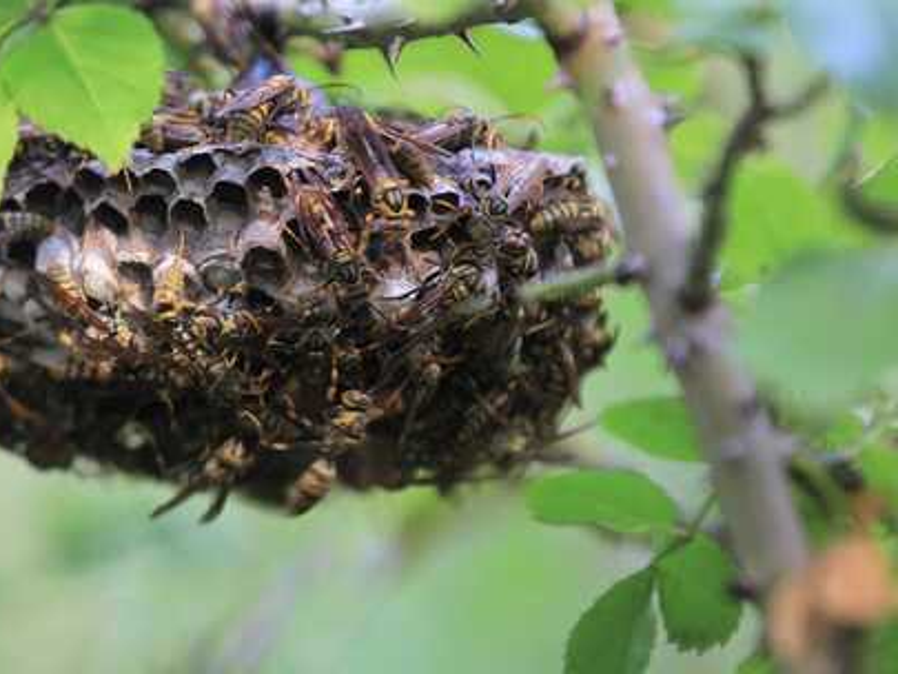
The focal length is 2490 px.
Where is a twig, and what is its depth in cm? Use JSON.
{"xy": [730, 169], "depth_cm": 28.4}
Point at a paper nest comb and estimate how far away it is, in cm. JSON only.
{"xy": [273, 302], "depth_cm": 38.3}
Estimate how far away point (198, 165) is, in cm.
39.3
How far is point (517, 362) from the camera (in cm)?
40.4
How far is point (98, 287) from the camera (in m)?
0.383
